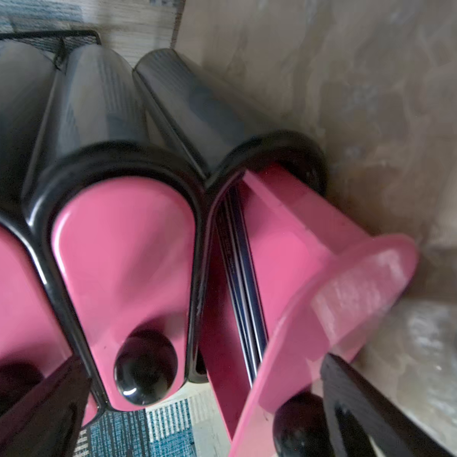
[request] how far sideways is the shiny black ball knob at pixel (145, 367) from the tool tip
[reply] Left: 2.5 cm
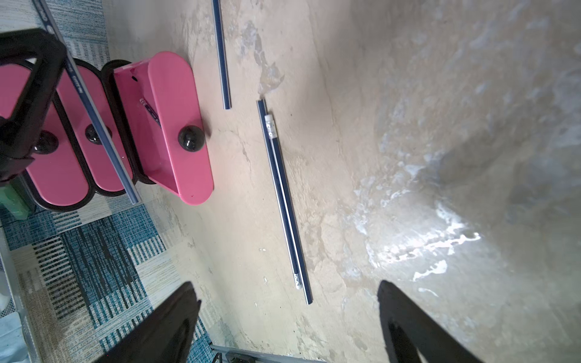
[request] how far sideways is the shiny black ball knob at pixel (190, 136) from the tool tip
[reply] Left: 11.8 cm
